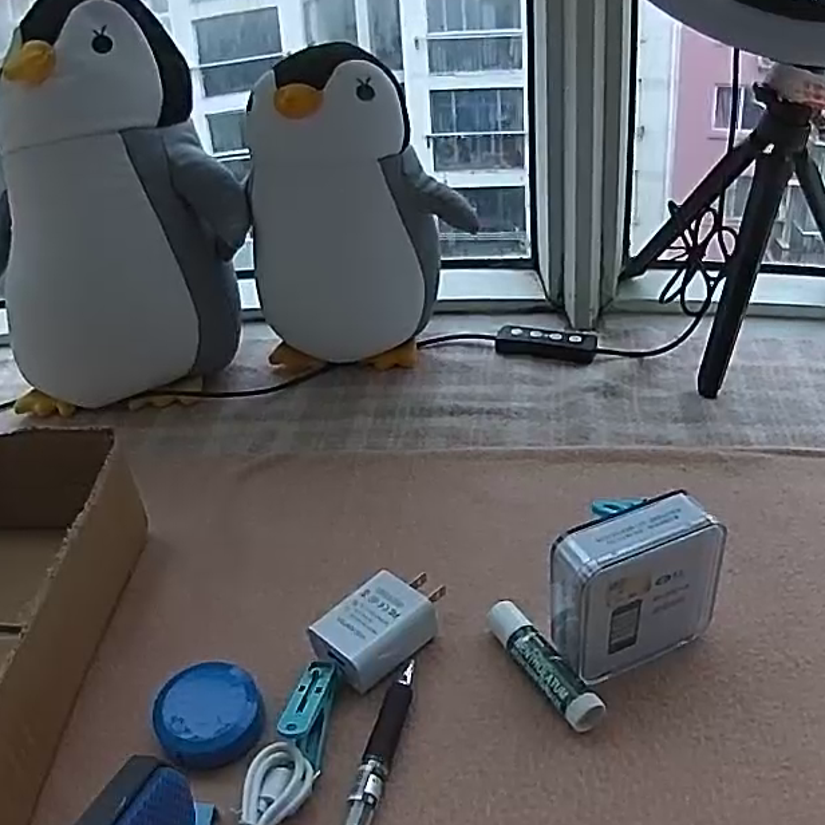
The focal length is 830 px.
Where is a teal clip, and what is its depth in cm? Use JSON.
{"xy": [306, 718], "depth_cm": 31.2}
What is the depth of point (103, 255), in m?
0.461
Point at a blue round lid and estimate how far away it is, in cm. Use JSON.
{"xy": [209, 711], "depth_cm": 32.7}
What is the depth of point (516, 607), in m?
0.372
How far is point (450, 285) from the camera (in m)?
0.616
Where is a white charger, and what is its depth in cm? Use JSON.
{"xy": [387, 615], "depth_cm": 35.6}
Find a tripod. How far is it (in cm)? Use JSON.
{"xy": [782, 137], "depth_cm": 46.3}
